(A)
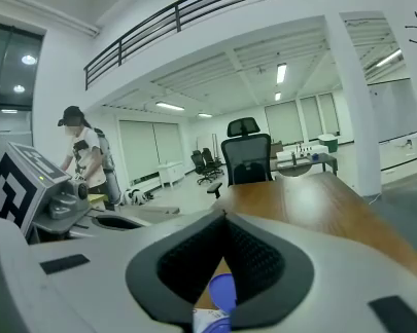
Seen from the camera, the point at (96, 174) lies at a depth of 4.6 ft.
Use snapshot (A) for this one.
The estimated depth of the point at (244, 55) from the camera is 7.9 ft.
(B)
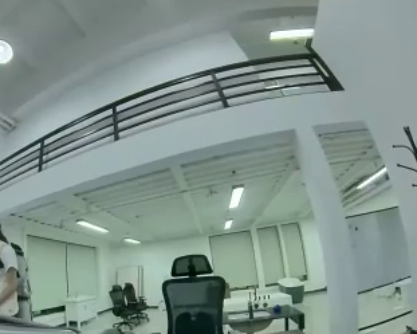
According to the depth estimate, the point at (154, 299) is 15.7 ft from the camera.
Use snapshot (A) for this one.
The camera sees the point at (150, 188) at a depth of 18.1 ft.
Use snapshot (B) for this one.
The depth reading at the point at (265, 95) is 9.6 ft.
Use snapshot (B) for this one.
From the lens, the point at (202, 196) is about 13.5 ft away.
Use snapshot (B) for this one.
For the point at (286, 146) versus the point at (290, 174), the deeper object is the point at (290, 174).
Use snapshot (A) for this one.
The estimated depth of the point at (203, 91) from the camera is 13.0 ft.
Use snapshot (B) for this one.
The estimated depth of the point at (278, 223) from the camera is 21.3 ft.
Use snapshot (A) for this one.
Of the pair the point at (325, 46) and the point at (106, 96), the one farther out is the point at (106, 96).
